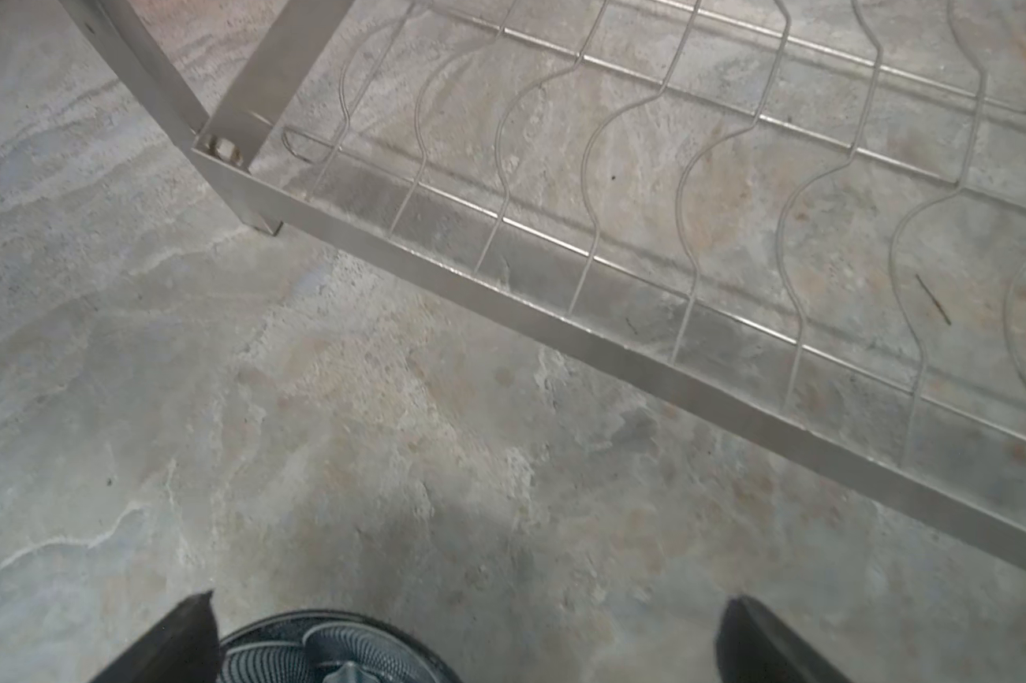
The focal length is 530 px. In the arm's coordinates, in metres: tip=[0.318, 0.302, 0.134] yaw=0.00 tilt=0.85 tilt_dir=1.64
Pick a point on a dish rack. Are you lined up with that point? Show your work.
Dish rack: at (822, 146)
Going straight down, the gripper lands at: (486, 584)
Offset right in the image: about 0.164 m
Offset up in the image: about 0.178 m
Image right, in the arm's axes = (cos(yaw), sin(yaw)) = (cos(0.00), sin(0.00)) = (1.000, 0.000)
Image up, in the arm's axes = (-sin(yaw), cos(yaw)) = (0.000, 1.000)
Move = offset right * image right + offset up * image up = 0.164 * (1.000, 0.000) + 0.178 * (0.000, 1.000) = (0.164, 0.178) m
Target = tip + move = (0.318, 0.302) + (0.164, 0.178) = (0.482, 0.480) m
Distance to move = sqrt(0.164^2 + 0.178^2) = 0.242 m
Lined up (within 0.02 m)? 0.242 >= 0.02, so no
